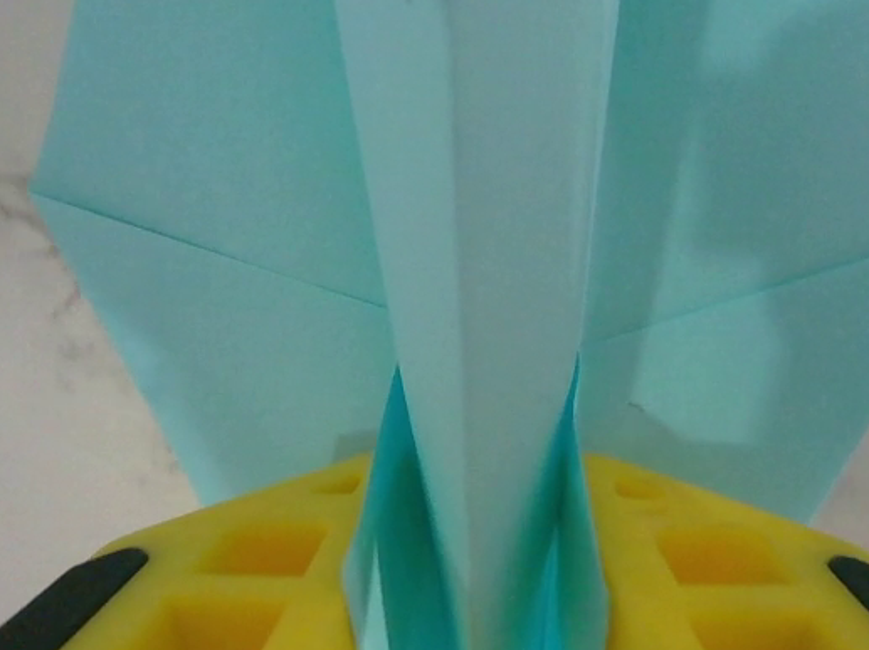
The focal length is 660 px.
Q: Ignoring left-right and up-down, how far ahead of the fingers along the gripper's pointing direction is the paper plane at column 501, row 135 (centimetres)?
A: 0.8
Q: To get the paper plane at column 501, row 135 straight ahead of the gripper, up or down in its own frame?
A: up
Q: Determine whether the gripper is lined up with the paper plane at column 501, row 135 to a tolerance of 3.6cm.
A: No.
